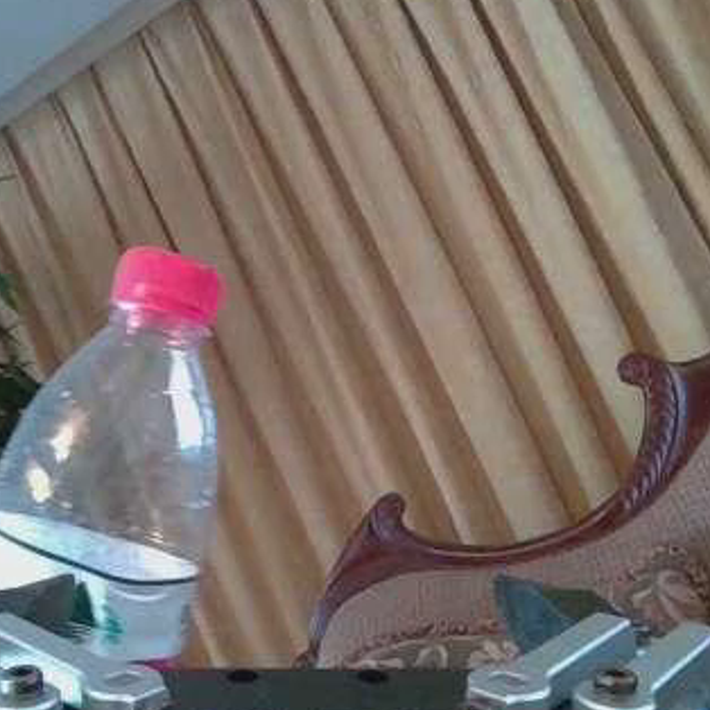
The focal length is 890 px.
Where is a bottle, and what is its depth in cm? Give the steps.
Location: (98, 480)
Opposite edges: (77, 585), (168, 251)
Span in pixels = sqrt((168 - 77)**2 + (585 - 251)**2) = 346 px
Actual span ~ 9.7 cm
Depth = focal length * actual span / span in pixels = 890 * 9.7 / 346 = 25.0 cm
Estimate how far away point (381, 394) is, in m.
2.391
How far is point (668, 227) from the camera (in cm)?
202.7
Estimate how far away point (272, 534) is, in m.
2.577
